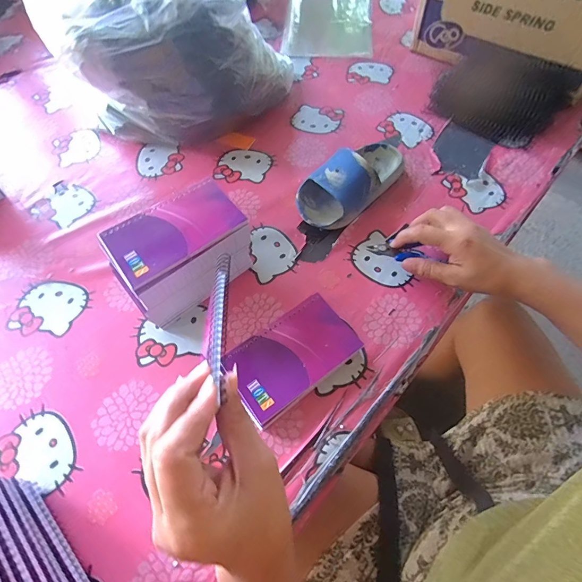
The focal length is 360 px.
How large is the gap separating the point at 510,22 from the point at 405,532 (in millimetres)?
746

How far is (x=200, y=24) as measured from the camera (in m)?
0.442

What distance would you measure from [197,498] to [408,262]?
0.324 metres

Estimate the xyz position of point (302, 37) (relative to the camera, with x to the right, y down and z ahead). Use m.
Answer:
(0.029, -0.617, 0.873)

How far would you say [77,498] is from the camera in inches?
12.83

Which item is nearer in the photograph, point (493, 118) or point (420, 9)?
point (493, 118)

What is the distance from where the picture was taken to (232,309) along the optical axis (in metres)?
0.419

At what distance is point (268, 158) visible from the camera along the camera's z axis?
0.542 metres

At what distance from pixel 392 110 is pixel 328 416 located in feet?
1.649

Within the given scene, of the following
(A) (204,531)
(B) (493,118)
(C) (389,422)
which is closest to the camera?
(A) (204,531)

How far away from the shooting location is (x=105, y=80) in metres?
0.465

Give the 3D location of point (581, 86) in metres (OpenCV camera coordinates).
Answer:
(0.448, -0.315, 0.551)

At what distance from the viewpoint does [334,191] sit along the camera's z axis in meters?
0.451

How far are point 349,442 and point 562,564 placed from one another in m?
0.178

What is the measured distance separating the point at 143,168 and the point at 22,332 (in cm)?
27.9

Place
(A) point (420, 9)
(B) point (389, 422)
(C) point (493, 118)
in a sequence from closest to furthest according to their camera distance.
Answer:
(C) point (493, 118) → (A) point (420, 9) → (B) point (389, 422)

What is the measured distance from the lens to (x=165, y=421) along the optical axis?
188 millimetres

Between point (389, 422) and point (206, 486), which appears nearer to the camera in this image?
point (206, 486)

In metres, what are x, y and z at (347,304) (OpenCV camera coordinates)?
(0.065, 0.016, 0.415)

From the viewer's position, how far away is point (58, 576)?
26.8 cm

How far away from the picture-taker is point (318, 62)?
67.2 centimetres

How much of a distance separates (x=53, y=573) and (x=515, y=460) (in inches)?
18.99

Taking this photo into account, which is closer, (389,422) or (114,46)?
(114,46)
